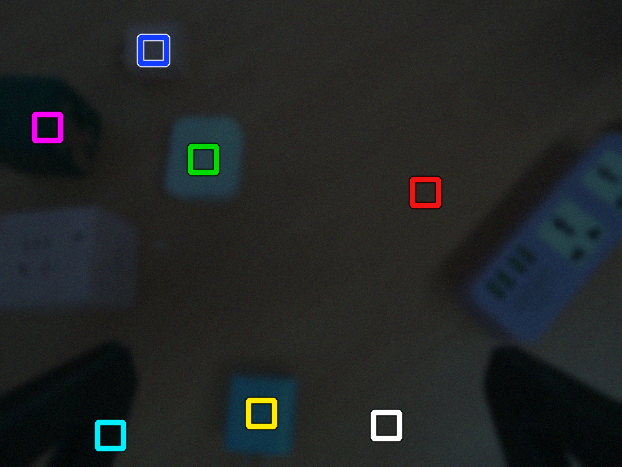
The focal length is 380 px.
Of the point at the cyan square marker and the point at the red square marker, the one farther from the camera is the point at the red square marker.
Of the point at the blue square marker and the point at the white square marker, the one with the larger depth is the point at the blue square marker.
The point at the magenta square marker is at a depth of 9.9 in.
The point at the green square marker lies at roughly 11.1 in from the camera.
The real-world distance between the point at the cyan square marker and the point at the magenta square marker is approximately 9.5 in.
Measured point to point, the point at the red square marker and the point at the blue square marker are 9.3 in apart.
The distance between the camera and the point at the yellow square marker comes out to 8.9 in.
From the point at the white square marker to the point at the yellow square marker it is 3.3 in.
